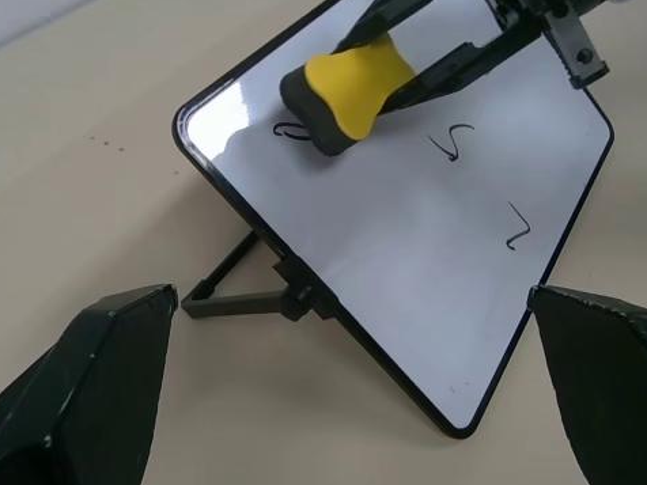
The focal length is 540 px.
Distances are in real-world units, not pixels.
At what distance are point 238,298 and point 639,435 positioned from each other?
20.0 cm

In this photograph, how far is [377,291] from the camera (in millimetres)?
243

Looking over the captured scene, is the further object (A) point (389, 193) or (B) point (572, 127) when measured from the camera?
(B) point (572, 127)

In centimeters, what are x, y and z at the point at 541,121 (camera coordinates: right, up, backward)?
(13.7, 7.6, -34.3)

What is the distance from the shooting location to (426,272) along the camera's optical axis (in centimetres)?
26.2

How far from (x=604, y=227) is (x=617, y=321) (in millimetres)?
287

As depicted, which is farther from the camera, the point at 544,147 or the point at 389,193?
the point at 544,147

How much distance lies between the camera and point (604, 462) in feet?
0.26

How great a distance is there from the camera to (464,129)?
0.30 meters

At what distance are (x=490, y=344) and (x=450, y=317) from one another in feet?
0.09

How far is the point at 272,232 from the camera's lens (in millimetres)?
221

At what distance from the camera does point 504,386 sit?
0.27m

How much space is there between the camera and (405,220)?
26.3 centimetres

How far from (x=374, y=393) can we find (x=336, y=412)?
2.1 centimetres

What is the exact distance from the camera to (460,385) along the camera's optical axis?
0.827 ft

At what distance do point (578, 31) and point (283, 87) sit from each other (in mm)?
112

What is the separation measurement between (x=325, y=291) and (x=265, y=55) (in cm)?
10.9

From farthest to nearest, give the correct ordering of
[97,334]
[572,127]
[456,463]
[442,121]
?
[572,127] → [442,121] → [456,463] → [97,334]

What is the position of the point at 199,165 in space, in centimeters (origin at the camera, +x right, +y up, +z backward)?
(-4.9, 3.1, -21.4)

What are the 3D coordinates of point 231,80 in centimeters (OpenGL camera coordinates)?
(-3.9, 6.9, -23.0)

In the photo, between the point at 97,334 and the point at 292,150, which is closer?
the point at 97,334

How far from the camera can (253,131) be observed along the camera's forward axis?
0.23 metres

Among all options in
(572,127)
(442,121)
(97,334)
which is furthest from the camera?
(572,127)
